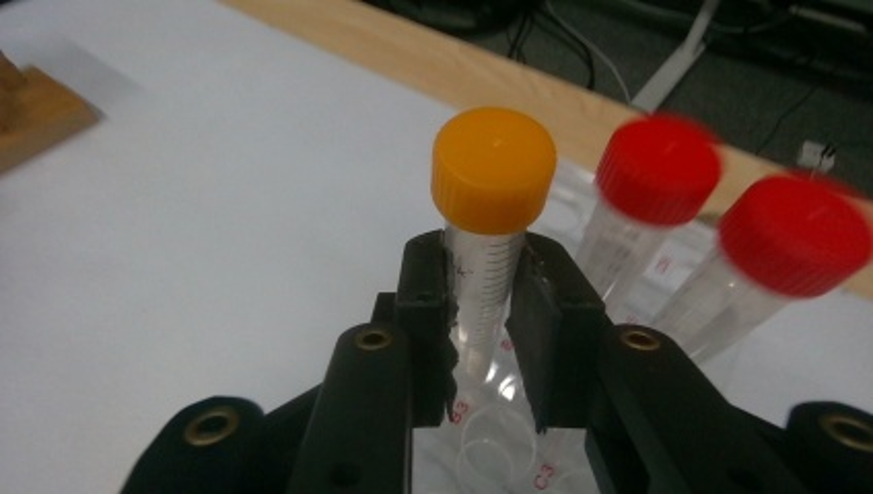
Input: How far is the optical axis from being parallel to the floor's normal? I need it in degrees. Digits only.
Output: 35
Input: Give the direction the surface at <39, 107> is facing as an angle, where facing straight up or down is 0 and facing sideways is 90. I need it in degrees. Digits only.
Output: 2
